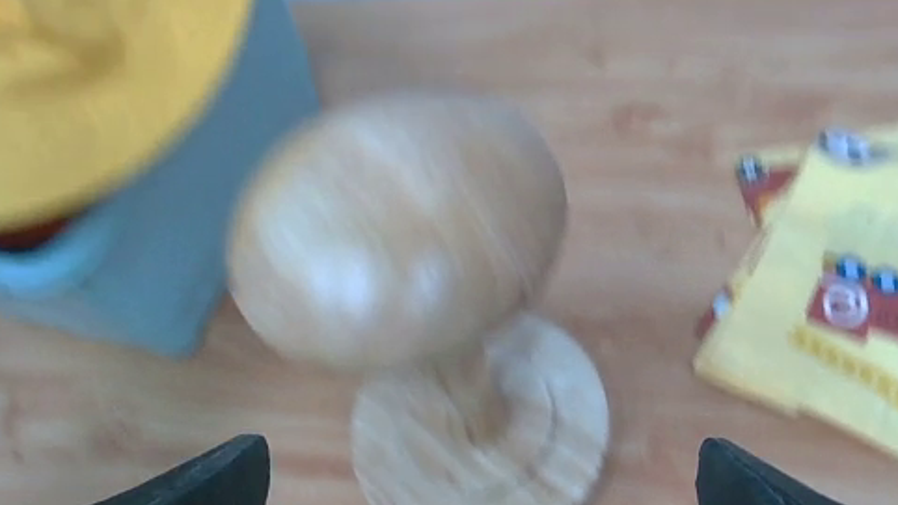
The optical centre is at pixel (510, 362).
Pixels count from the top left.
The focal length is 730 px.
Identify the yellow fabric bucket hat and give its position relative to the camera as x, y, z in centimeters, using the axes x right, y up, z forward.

(-20.5, 15.3, 34.0)

